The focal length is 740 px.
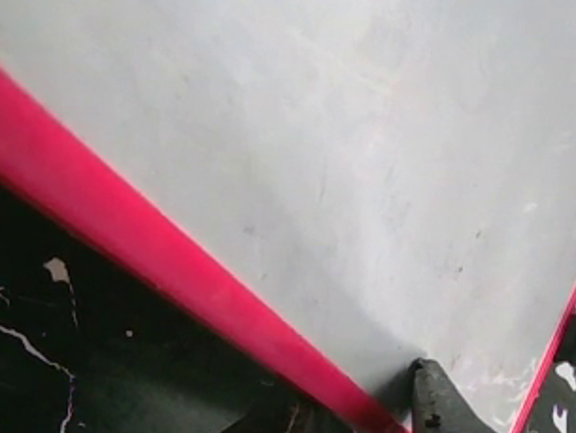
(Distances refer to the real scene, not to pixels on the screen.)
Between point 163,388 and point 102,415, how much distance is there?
0.059 ft

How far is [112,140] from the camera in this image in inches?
2.61

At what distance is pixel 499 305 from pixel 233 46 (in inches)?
4.92

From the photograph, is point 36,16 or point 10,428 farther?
point 10,428

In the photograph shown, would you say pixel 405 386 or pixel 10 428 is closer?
pixel 405 386

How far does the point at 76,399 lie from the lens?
8.11 inches

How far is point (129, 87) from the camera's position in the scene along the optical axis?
6.6 centimetres

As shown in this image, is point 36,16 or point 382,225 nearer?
point 36,16

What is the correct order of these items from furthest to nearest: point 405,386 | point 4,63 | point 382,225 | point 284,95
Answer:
point 405,386
point 382,225
point 284,95
point 4,63

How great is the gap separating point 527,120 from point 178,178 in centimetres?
10.2

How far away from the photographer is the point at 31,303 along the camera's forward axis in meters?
0.204

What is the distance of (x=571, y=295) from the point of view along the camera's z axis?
245mm

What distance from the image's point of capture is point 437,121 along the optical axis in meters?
0.118

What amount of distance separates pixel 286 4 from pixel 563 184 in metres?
0.139

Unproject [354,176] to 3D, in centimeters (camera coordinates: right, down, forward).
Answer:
(0.9, -0.5, 10.2)

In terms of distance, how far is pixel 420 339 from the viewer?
0.140 metres

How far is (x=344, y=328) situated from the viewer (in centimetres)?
11.3

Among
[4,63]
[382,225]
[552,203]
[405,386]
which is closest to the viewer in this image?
[4,63]

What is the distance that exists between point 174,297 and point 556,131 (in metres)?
0.126

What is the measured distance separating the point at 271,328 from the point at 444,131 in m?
0.047

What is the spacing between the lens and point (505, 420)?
0.223m

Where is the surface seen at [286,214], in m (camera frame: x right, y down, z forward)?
(0.000, 0.000, 0.091)

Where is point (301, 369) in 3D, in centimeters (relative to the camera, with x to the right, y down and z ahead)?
(0.2, 2.2, 10.6)
